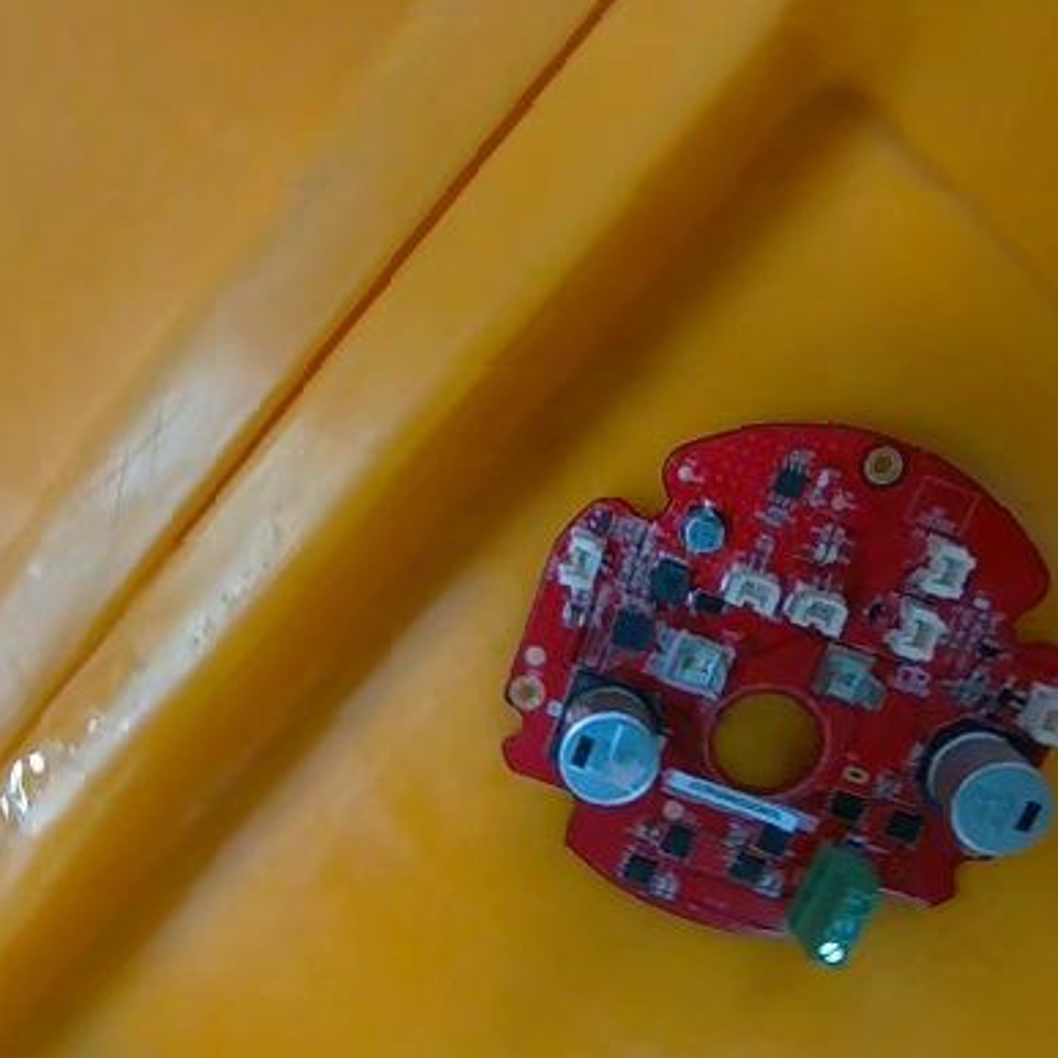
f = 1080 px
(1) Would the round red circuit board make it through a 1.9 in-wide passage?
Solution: No
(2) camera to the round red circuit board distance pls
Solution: Around 7.2 in
